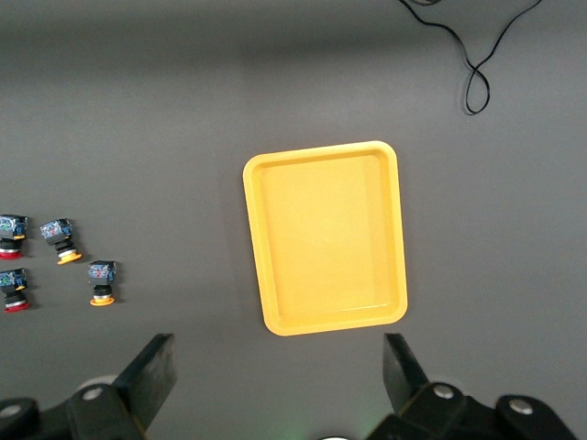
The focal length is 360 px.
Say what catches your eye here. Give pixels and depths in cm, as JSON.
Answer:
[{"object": "yellow tray", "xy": [326, 237], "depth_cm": 65.9}]

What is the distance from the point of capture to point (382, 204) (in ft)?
2.127

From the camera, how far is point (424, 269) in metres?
0.670

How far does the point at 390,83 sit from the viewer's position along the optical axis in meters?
0.617

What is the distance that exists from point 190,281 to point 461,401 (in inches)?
24.85

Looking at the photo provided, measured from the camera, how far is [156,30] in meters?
0.604

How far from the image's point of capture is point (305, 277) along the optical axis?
672 millimetres

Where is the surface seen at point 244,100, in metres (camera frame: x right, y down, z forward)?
(-0.091, -0.213, 0.622)

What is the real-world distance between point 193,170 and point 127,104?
16.2cm

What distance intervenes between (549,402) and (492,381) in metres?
0.130

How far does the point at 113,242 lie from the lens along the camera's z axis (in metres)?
0.665

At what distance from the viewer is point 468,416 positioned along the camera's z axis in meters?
0.098

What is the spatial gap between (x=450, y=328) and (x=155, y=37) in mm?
763

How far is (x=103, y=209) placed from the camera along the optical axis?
0.655 metres

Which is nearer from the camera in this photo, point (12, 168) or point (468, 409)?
point (468, 409)

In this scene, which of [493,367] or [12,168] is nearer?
[12,168]

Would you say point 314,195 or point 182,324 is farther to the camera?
point 182,324

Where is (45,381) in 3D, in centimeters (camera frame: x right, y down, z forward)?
(-50.7, 32.5, 71.1)
